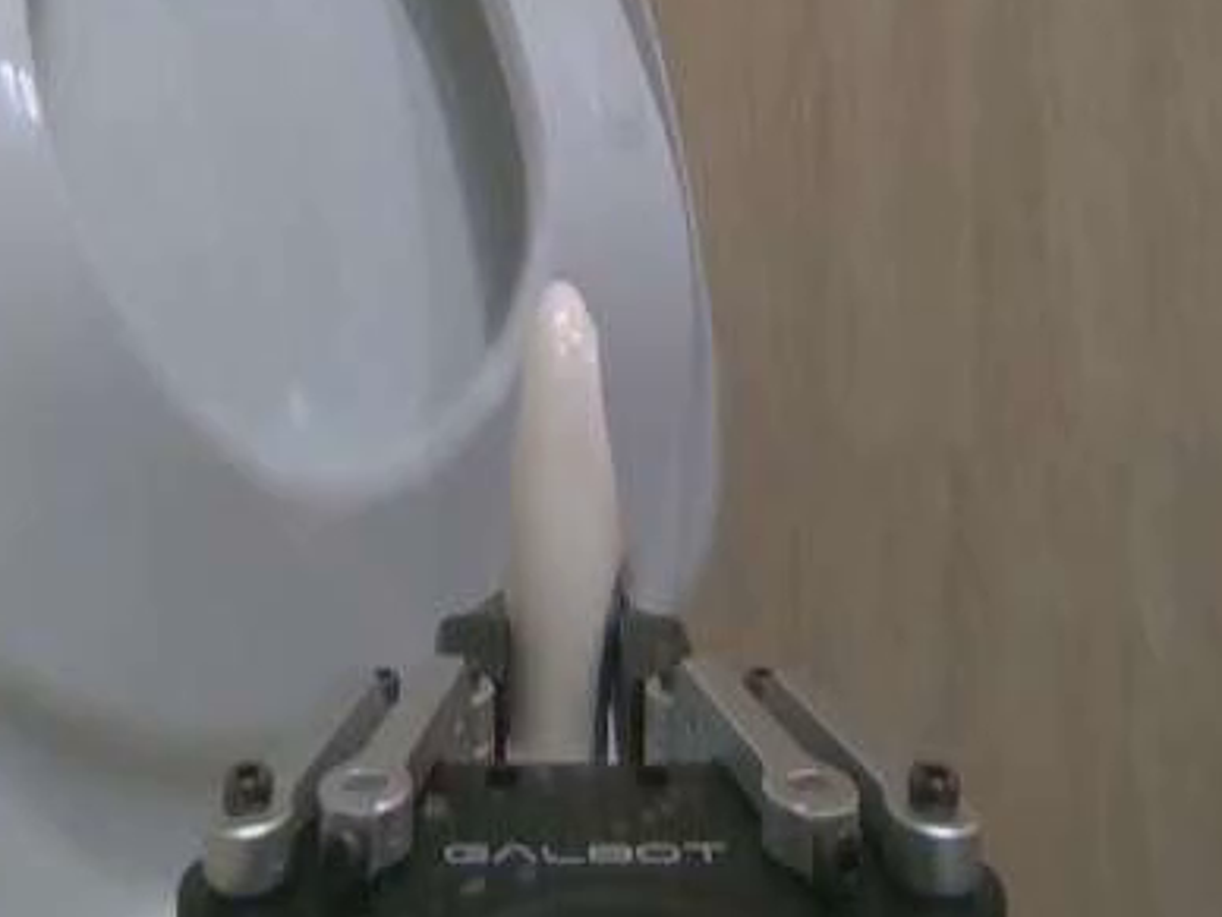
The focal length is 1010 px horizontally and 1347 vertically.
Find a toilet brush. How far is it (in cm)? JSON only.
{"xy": [562, 499], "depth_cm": 19.1}
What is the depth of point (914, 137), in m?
0.690
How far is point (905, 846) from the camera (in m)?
0.119
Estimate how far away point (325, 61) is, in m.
0.435
